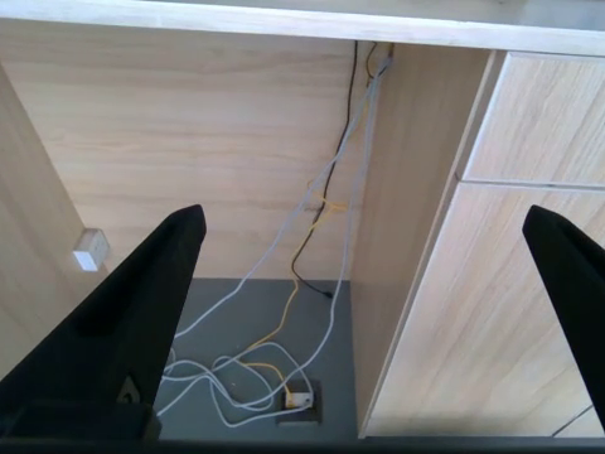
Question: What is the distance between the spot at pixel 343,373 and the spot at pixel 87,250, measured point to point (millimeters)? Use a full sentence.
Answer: The actual distance between the spot at pixel 343,373 and the spot at pixel 87,250 is close to 743 millimeters.

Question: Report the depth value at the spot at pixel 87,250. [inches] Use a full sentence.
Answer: In camera coordinates, the spot at pixel 87,250 has a depth of 45.2 inches.

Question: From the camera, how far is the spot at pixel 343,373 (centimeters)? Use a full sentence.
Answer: Measured from the camera, the spot at pixel 343,373 is 113.3 centimeters away.

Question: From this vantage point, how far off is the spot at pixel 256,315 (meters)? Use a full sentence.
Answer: The camera sees the spot at pixel 256,315 at a depth of 1.250 meters.

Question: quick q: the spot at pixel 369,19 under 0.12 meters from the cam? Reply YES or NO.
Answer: NO

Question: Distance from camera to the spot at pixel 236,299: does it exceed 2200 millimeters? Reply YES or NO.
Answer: NO

